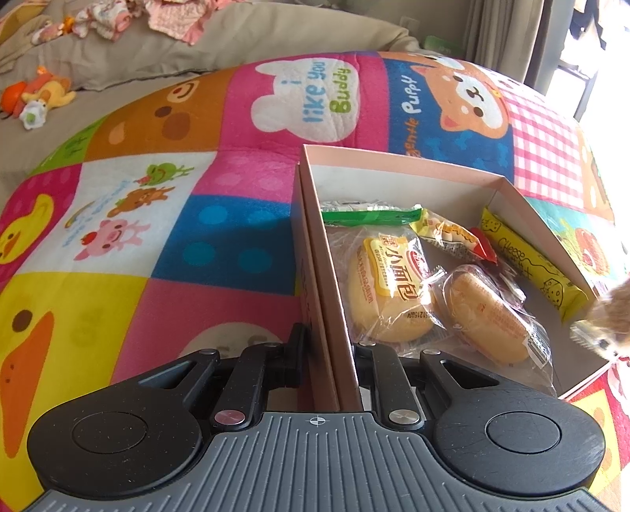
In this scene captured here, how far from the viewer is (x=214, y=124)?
31.2 cm

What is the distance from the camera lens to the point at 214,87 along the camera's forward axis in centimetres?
31.2

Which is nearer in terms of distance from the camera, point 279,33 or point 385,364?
point 385,364

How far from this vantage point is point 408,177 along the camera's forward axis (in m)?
0.222

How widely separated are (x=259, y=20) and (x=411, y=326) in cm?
100.5

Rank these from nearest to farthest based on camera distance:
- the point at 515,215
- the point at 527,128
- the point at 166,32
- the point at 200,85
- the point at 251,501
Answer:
the point at 251,501 → the point at 515,215 → the point at 200,85 → the point at 527,128 → the point at 166,32

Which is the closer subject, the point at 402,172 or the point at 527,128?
the point at 402,172

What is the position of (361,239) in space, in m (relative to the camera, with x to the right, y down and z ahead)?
(0.028, -0.010, 0.177)

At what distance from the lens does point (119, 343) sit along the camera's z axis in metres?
0.143

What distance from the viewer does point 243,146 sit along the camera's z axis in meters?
0.321

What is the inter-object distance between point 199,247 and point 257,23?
2.994ft

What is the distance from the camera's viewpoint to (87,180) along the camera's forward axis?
11.31 inches

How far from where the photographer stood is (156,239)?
20.8 cm

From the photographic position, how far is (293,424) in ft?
0.190

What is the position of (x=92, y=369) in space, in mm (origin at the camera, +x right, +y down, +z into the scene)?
(-131, 66, 128)

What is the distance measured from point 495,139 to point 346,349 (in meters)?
0.401

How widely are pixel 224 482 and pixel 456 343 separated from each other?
0.150m

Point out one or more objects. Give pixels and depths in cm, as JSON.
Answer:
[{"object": "colourful cartoon blanket", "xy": [158, 196], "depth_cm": 25.0}, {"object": "yellow cheese stick", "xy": [528, 264], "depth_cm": 19.2}, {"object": "orange-red packet", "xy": [449, 234], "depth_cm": 20.5}, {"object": "pink cardboard box", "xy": [394, 177], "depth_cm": 22.0}, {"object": "green packet", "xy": [371, 215], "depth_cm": 18.3}]
